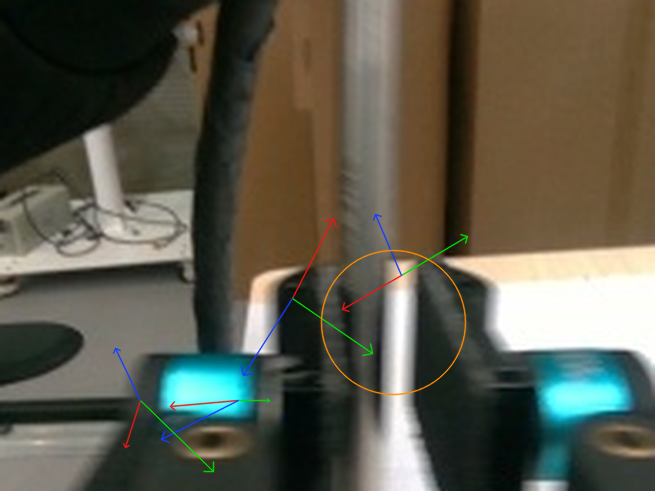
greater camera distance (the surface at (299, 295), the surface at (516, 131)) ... the surface at (516, 131)
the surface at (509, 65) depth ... 173 centimetres
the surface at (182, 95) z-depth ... 277 centimetres
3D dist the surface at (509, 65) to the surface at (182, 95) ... 143 centimetres
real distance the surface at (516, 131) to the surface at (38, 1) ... 166 centimetres
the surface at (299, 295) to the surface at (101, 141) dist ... 229 centimetres
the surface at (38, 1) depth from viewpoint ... 22 centimetres
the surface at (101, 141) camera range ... 226 centimetres
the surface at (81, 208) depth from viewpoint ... 246 centimetres
